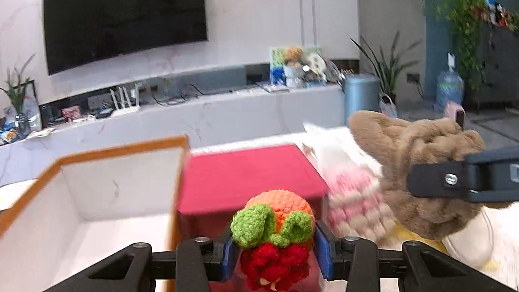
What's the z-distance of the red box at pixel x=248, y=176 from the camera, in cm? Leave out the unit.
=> 25
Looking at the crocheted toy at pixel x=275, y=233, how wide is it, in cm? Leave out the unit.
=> 3
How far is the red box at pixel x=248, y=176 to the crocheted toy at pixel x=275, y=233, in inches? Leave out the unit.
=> 5
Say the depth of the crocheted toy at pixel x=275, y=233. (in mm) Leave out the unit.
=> 124
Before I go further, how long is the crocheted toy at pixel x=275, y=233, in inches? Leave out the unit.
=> 2
